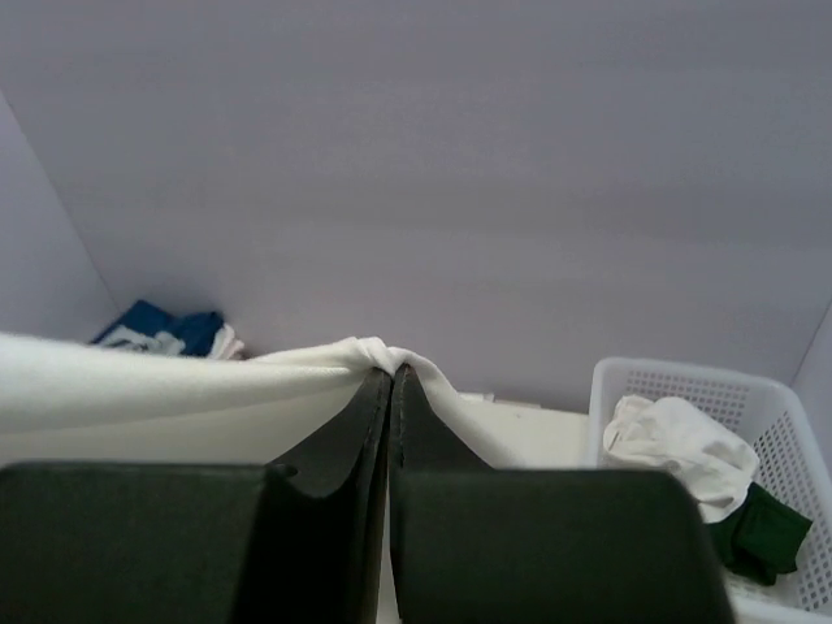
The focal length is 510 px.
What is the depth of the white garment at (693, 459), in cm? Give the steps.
Physical span ≈ 18.5 cm
Edge pixels: (616, 407), (745, 494)
Apparent span = √((745 - 616)² + (494 - 407)²) = 156 px
Distance from the camera = focal length · physical span / apparent span = 510 · 18.5 / 156 = 60.5 cm
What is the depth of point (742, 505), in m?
0.57
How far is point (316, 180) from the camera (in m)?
0.73
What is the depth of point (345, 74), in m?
0.63
